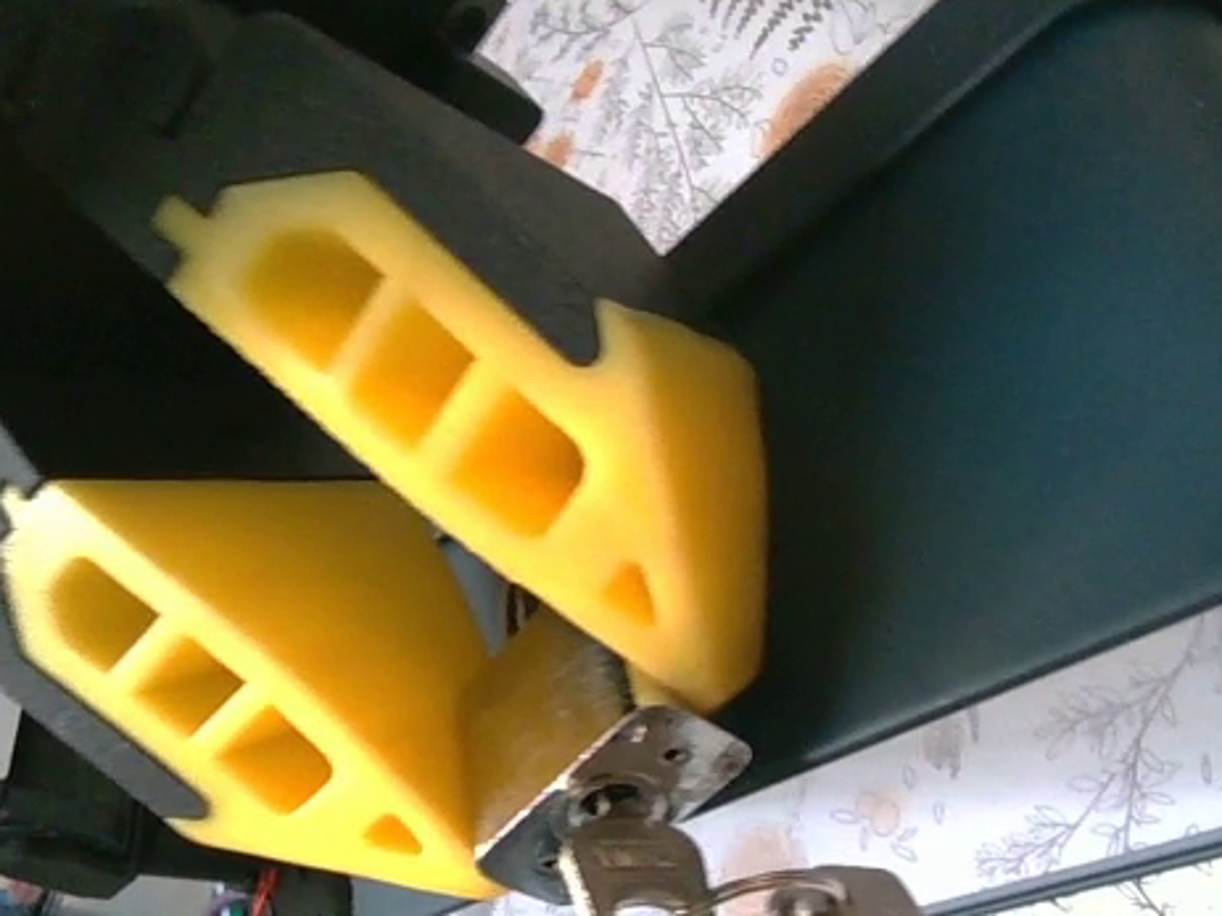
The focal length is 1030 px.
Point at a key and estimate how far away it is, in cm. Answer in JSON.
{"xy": [618, 864], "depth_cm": 9.7}
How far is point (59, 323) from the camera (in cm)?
11.1
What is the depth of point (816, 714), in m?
0.105
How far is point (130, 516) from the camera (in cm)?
10.4
